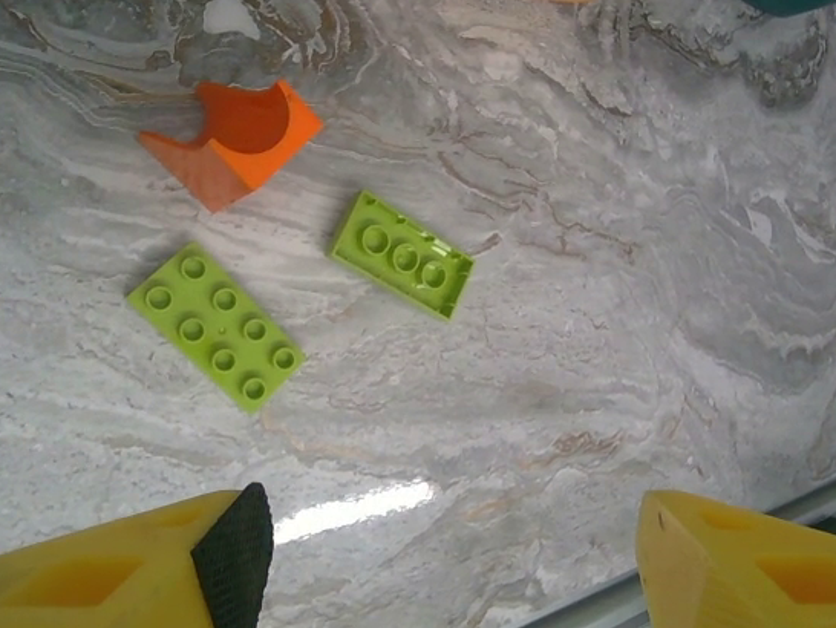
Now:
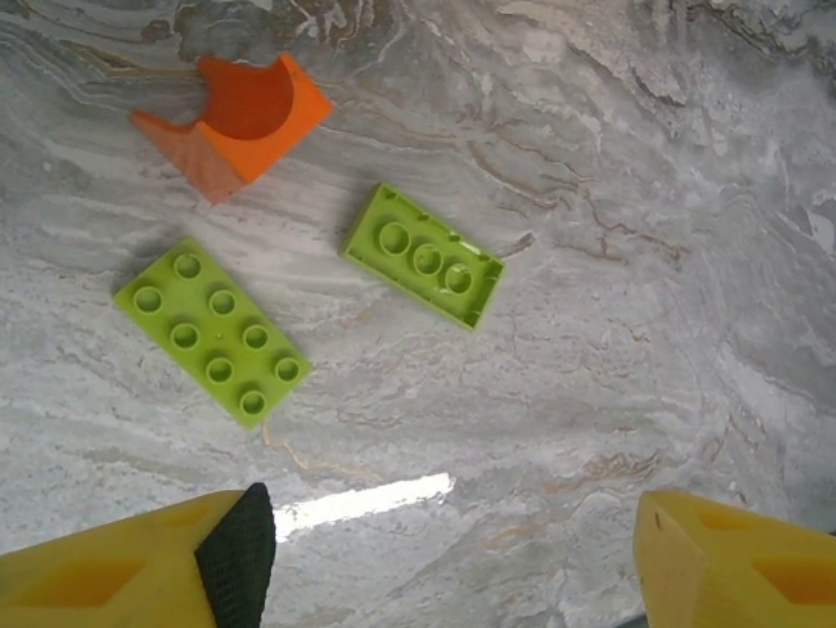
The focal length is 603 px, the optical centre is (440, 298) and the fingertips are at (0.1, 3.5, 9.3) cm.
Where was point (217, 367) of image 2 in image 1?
[221, 358]
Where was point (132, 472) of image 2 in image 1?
[146, 456]
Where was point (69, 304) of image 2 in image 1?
[86, 304]
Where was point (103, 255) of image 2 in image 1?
[116, 260]
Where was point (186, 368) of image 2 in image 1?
[192, 360]
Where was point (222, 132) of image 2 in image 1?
[231, 148]
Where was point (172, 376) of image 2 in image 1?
[180, 368]
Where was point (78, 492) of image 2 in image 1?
[98, 475]
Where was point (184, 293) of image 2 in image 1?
[190, 292]
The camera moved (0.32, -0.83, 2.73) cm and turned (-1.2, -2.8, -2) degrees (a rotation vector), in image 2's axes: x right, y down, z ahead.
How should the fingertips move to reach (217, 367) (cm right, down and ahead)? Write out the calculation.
Match in image 1: (221, 358)
Lens distortion: small
Without the rotation = (221, 358) rotated by (1.2, 2.8, 2) degrees = (252, 337)
Parallax in x = 252 - 217 = 35 px
Pixels from centre = 252 - 440 = -188 px
Depth = (focal length * move right - pixels from centre * move ahead) / parallax = (603 * 0.32 - (-188) * 2.73) / 35 = (192.96 - (-513.24)) / 35 = 706.2 / 35 = 20.2 cm
Right of the camera = (x - centre x) * depth / focal length = (217 - 440) * 20.2 / 603 = -7.5 cm
Down from the camera = (y - centre y) * depth / focal length = (367 - 298) * 20.2 / 603 = 2.3 cm
From the fingertips = (right, down, depth) - fingertips = (-7.5, 2.3, 20.2) - (0.1, 3.5, 9.3) = (-7.6, -1.2, 10.9) cm
Would closing now pinch that exact spot? no
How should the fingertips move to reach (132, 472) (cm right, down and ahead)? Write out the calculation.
Match in image 1: (146, 456)
Lens distortion: small
Without the rotation = (146, 456) rotated by (1.2, 2.8, 2) degrees = (178, 430)
Parallax in x = 178 - 132 = 46 px
Pixels from centre = 178 - 440 = -262 px
Depth = (focal length * move right - pixels from centre * move ahead) / parallax = (603 * 0.32 - (-262) * 2.73) / 46 = (192.96 - (-715.26)) / 46 = 908.22 / 46 = 19.7 cm
Right of the camera: about -10.2 cm
Down from the camera: about 5.8 cm
From the fingertips = (right, down, depth) - fingertips = (-10.2, 5.8, 19.7) - (0.1, 3.5, 9.3) = (-10.3, 2.3, 10.4) cm
Would closing now pinch that exact spot? no
